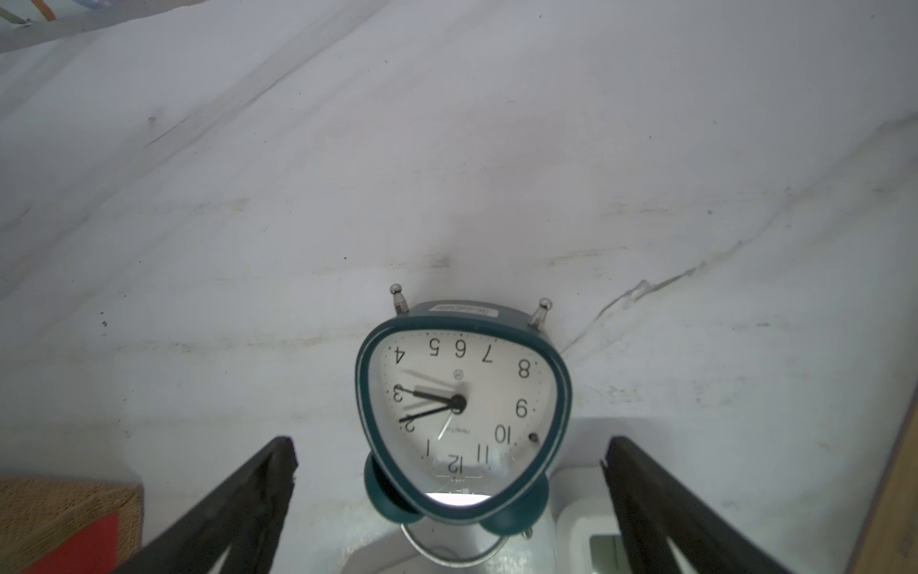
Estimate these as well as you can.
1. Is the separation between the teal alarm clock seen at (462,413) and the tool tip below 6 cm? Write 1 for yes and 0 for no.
1
